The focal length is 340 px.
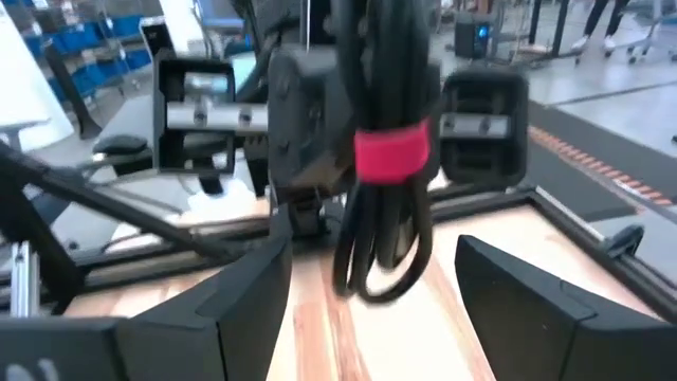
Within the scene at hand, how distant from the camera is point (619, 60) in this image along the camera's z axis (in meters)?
3.918

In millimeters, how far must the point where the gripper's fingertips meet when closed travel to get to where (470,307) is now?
32

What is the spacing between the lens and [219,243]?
50.5 centimetres

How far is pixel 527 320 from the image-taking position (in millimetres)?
70

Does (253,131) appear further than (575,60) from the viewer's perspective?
No

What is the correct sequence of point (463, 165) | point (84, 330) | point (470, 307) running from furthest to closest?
point (463, 165), point (470, 307), point (84, 330)

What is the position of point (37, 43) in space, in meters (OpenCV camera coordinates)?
(-3.251, -1.571, 3.603)

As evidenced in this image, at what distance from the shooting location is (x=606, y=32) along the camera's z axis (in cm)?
422.2

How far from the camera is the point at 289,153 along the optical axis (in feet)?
0.492

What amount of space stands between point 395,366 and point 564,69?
15.131 ft

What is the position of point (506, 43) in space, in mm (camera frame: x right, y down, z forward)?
(2128, -1915, 4403)

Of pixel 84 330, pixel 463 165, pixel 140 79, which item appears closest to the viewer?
pixel 84 330

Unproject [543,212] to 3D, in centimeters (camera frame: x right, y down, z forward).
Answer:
(31.6, 3.3, 53.5)

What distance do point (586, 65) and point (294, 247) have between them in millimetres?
4759

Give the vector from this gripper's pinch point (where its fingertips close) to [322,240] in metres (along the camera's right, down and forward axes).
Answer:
(-0.041, 0.057, 0.412)

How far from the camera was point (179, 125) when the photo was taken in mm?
153

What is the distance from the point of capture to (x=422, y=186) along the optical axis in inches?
4.40

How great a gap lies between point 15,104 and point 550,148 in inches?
181.51

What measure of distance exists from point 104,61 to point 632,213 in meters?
5.547

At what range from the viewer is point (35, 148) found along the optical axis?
130.97 inches

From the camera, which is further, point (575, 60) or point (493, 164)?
point (575, 60)

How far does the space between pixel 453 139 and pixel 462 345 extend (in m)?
0.280

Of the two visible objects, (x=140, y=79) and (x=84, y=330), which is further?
(x=140, y=79)

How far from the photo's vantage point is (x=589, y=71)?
3.722 m

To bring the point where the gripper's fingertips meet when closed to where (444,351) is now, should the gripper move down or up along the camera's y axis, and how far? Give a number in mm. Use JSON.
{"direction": "down", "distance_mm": 155}

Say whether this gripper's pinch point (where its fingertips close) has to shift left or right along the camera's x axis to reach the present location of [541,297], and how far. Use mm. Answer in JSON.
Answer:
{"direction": "right", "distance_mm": 28}

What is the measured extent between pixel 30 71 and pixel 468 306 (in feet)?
14.928
